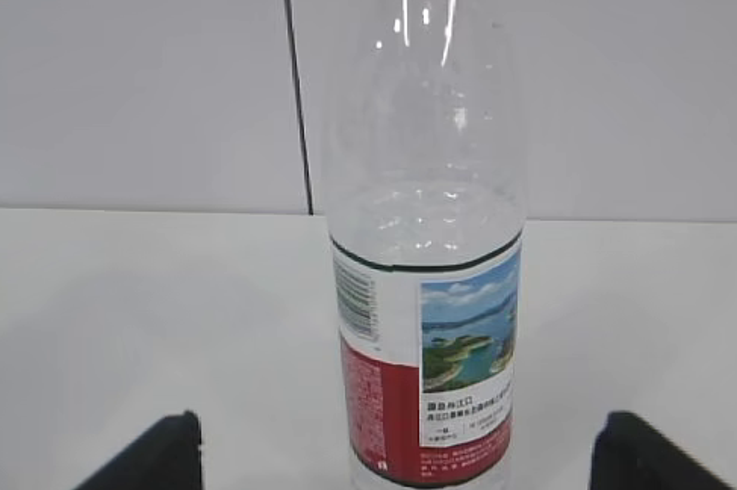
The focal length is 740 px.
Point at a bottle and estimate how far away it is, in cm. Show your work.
Location: (422, 185)
Edges: (333, 245), (519, 245)
Apparent size = 519 - 333 = 186 px
Real size ≈ 5.7 cm
Depth = focal length × real size / apparent size = 740 × 5.7 / 186 = 22.7 cm
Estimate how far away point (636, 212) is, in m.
0.494
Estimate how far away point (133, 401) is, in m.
0.361
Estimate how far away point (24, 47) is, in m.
0.478
